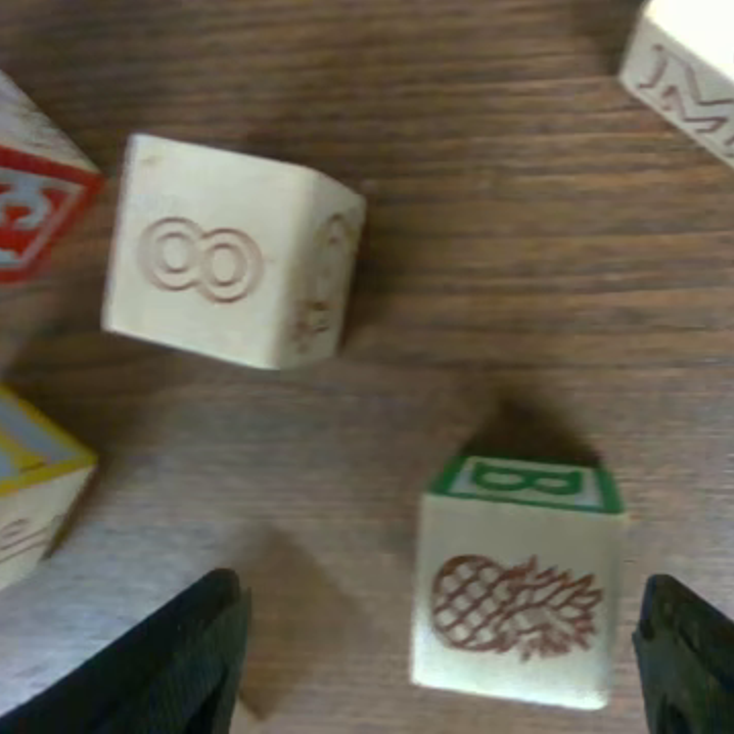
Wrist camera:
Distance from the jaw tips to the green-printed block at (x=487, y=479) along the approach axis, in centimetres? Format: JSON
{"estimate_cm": 1.9}
